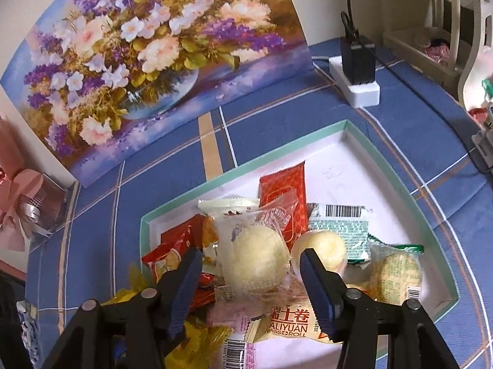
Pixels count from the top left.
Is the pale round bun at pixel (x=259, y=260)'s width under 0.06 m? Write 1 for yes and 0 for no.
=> 1
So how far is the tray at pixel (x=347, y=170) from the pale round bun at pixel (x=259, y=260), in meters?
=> 0.151 m
